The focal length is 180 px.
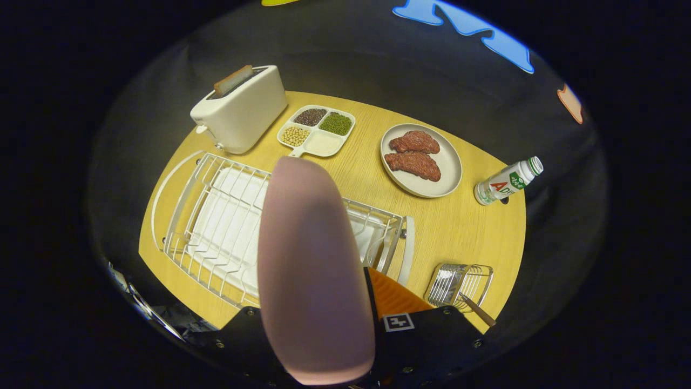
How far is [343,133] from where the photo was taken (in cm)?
36.1

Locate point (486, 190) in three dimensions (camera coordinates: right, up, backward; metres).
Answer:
(0.302, 0.027, -0.312)

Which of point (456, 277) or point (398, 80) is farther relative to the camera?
point (398, 80)

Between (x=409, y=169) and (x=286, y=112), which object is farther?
(x=286, y=112)

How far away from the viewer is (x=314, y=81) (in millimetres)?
398

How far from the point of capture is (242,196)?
30.2 cm

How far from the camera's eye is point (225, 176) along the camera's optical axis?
0.30 meters

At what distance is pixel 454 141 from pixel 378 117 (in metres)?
0.23

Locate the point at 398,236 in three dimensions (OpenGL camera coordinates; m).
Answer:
(0.063, -0.054, -0.226)

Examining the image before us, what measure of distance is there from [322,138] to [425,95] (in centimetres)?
30.7

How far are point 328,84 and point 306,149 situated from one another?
0.28 meters

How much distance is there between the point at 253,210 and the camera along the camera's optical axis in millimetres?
296

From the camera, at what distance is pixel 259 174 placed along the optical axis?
12.46 inches

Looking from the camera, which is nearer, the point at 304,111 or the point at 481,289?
the point at 481,289

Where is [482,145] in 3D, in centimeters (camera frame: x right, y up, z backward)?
(42.1, 20.5, -42.2)

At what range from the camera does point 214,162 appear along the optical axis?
0.30 meters

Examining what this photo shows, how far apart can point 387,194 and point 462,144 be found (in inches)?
12.47

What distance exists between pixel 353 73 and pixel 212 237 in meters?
0.56

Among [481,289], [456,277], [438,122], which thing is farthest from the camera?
[438,122]

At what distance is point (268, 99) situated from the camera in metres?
0.30

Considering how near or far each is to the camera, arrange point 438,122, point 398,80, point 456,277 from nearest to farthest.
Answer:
point 456,277 → point 398,80 → point 438,122

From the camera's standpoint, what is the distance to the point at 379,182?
341 mm

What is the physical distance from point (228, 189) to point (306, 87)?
1.346ft
